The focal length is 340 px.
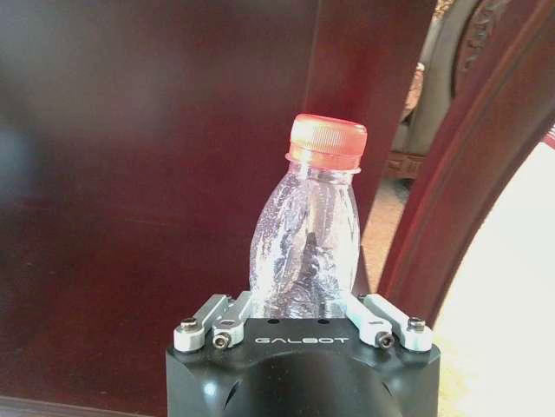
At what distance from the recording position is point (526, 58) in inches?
8.90

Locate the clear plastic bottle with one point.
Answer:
[308,235]

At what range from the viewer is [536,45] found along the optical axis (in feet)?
0.720
